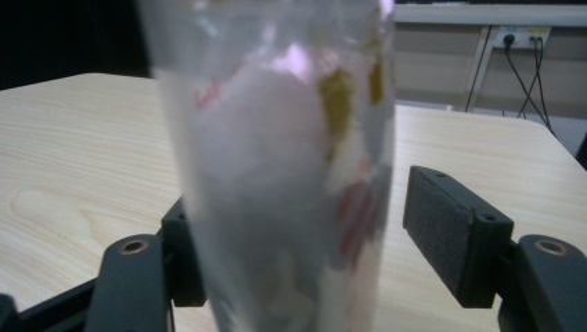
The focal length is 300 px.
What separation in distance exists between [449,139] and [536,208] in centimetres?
13.4

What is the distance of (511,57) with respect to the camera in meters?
1.233

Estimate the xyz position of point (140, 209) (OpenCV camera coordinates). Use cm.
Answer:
(-11.0, 3.2, 21.7)

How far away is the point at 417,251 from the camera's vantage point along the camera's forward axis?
183 millimetres

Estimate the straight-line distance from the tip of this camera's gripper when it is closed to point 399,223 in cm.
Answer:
11.9

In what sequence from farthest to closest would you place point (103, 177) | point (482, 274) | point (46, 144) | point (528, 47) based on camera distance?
1. point (528, 47)
2. point (46, 144)
3. point (103, 177)
4. point (482, 274)

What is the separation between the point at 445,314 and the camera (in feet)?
0.476

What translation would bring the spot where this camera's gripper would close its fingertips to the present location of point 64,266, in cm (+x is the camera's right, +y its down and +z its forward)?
(-13.8, 5.0, 5.6)

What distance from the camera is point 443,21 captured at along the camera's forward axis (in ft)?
4.022

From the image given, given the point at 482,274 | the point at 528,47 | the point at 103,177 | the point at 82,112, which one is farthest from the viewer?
the point at 528,47

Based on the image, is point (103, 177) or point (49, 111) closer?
point (103, 177)

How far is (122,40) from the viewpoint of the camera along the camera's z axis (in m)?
1.194

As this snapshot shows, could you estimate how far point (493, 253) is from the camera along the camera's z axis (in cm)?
6.7

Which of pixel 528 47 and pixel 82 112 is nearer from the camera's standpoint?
pixel 82 112

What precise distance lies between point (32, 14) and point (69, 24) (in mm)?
104

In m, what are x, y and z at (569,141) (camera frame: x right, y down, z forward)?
(1.041, -0.091, 1.123)

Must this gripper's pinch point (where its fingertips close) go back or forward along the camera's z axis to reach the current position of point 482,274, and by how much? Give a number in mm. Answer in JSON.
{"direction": "back", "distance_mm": 44}

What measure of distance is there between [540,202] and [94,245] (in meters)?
0.317

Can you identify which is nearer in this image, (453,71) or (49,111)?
(49,111)

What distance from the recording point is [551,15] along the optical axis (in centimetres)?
111.3

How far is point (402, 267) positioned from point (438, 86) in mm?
1413

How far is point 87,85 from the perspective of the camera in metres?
0.535

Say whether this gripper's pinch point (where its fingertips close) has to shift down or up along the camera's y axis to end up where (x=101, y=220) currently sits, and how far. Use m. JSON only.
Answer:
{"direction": "down", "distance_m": 0.031}

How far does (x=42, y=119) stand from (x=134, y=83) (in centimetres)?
19.3

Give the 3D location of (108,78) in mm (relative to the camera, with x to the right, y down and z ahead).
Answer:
(-362, -173, 587)

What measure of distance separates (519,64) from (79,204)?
61.37 inches

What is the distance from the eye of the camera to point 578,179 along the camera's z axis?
0.879 ft
